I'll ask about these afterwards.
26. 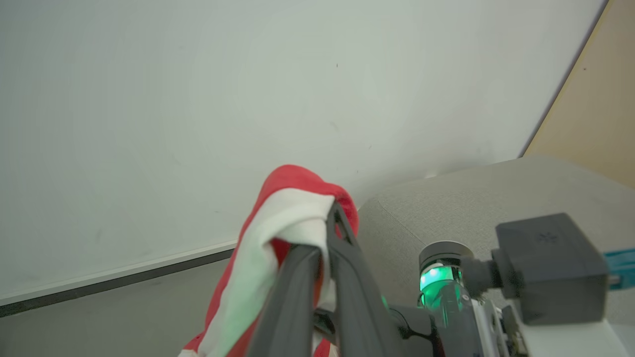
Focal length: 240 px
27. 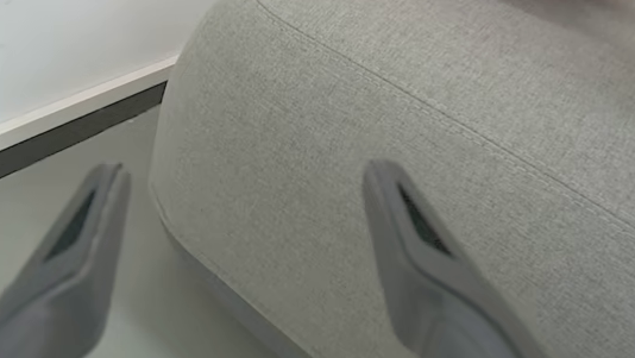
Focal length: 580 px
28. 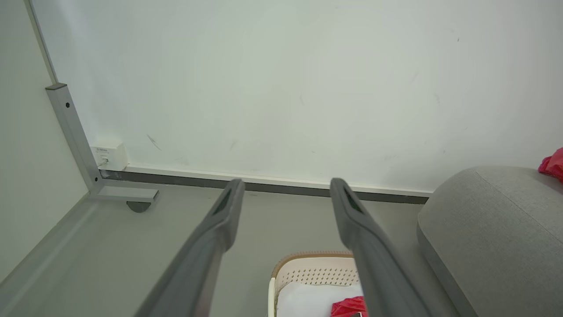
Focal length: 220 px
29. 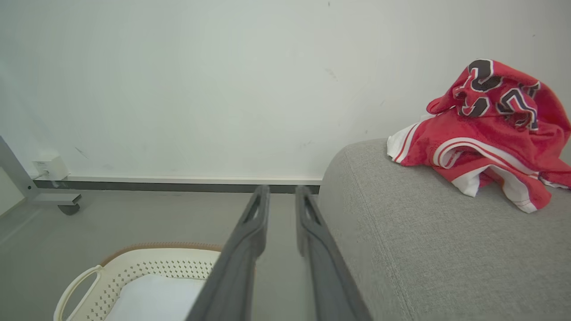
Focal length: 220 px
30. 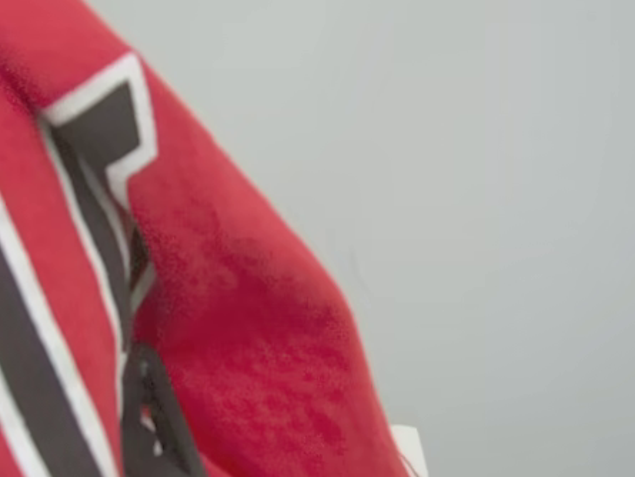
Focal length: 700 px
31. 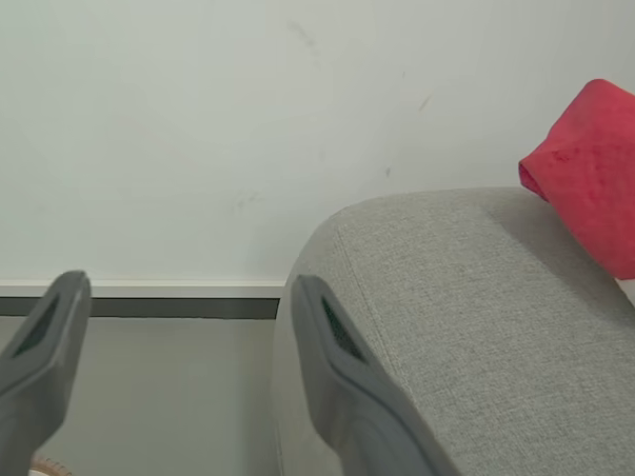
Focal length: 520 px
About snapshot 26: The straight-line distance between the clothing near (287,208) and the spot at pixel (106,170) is 617 mm.
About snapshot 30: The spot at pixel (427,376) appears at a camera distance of 531 mm.
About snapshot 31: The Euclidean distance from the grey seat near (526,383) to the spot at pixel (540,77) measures 524 mm.
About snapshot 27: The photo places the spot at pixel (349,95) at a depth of 371 mm.
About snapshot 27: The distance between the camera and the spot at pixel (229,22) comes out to 410 mm.
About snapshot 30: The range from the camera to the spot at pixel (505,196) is 487 mm.
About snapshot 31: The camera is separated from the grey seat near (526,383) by 286 mm.
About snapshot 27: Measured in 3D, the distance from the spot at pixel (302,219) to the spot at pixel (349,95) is 92 mm.
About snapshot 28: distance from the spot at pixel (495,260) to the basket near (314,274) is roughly 383 mm
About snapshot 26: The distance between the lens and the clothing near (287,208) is 99 mm.
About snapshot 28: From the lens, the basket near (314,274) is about 506 mm away.
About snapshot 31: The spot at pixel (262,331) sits 812 mm from the camera.
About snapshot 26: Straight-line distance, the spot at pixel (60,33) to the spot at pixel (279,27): 393 mm.
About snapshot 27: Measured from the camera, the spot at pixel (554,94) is 367 mm away.
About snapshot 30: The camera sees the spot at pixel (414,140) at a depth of 508 mm.
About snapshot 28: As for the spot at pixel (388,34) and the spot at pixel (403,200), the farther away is the spot at pixel (403,200).
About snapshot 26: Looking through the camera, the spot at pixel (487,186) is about 672 mm away.
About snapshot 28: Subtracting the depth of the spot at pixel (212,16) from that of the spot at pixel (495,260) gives -112 mm.
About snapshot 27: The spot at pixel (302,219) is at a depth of 403 mm.
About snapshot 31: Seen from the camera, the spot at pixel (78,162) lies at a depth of 655 mm.
